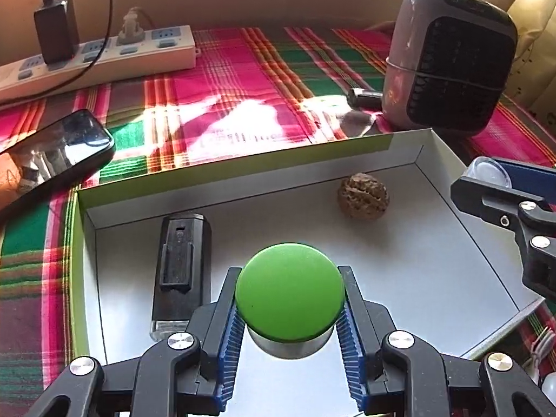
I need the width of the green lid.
0.03 m, roughly.
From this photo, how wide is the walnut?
Roughly 0.03 m.
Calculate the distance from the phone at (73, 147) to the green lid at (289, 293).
approx 0.21 m
